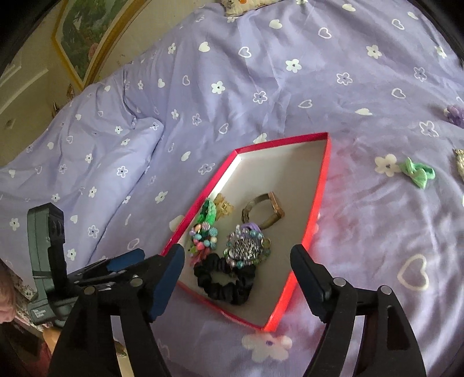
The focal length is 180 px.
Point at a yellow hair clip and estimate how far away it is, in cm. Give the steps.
Pixel: (223, 207)
Endpoints: (215, 196), (225, 216)
Apparent span = sqrt((225 - 215)**2 + (216 - 196)**2) = 22 px
Real span ~ 3.5 cm
Distance = focal length * real span / apparent span = 180 * 3.5 / 22 = 28.6 cm
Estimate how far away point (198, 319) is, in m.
0.15
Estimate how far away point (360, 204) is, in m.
0.17
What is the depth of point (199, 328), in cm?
14.2
